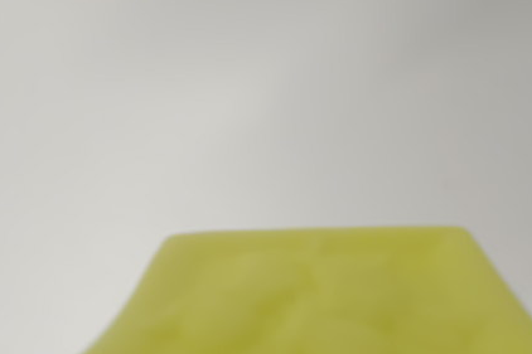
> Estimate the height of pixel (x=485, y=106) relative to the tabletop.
It's 0 millimetres up.
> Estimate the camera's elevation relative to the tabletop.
The camera is at 263 millimetres.
